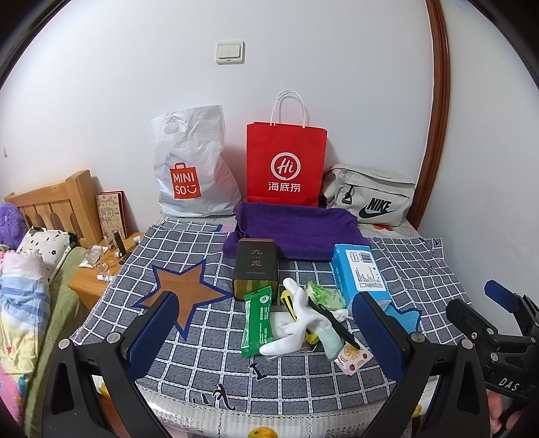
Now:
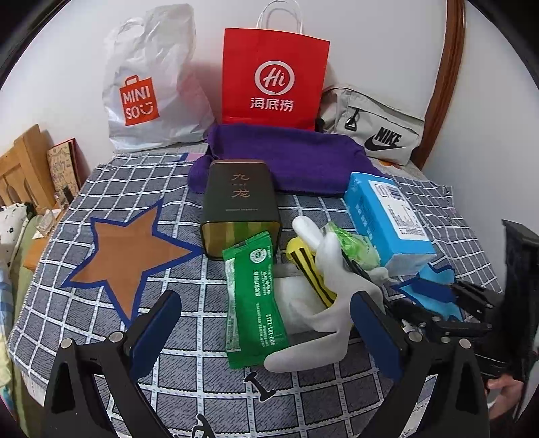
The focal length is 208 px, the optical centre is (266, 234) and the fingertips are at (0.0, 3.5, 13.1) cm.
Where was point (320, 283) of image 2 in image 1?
[294, 313]
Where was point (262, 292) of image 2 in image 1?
[264, 318]
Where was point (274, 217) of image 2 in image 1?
[274, 278]
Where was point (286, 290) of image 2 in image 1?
[277, 318]
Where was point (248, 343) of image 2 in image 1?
[252, 342]
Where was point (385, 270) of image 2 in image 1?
[345, 311]
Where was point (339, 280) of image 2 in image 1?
[298, 311]
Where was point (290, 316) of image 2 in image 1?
[277, 331]
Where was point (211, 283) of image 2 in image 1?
[236, 313]
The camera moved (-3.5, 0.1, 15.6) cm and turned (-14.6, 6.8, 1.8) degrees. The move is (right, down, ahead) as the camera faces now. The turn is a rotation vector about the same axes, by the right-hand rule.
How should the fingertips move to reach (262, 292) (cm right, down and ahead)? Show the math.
Same point in image 1: (264, 318)
Lens distortion: too large to triangulate
Estimated depth ≈ 17.1 cm
Right of the camera ≈ -0.3 cm
Down from the camera ≈ 5.0 cm
Offset = (right, down, depth) − fingertips = (-0.3, 5.0, 17.1) − (0.0, 3.5, 13.1) = (-0.3, 1.5, 4.0) cm
Between the fingers? no
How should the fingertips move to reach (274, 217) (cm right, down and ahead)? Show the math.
Same point in image 1: (274, 278)
Lens distortion: small
With the camera's turn undone = (274, 278) rotated by (14.6, -6.8, -1.8) degrees = (250, 224)
Disparity in x = 250 − 274 = -24 px
Pixels from centre = 250 − 266 = -16 px
Depth = (focal length × move right − pixels from centre × move ahead) ÷ disparity = (208 × (-3.5) − (-16) × 15.6) ÷ (-24) = (-728 − (-249.6)) ÷ (-24) = -478.4 ÷ (-24) = 19.9 cm
Right of the camera = (x − centre x) × depth ÷ focal length = (274 − 266) × 19.9 ÷ 208 = 0.8 cm
Down from the camera = (y − centre y) × depth ÷ focal length = (217 − 234) × 19.9 ÷ 208 = -1.6 cm
Offset = (right, down, depth) − fingertips = (0.8, -1.6, 19.9) − (0.0, 3.5, 13.1) = (0.8, -5.1, 6.8) cm
Between the fingers? no
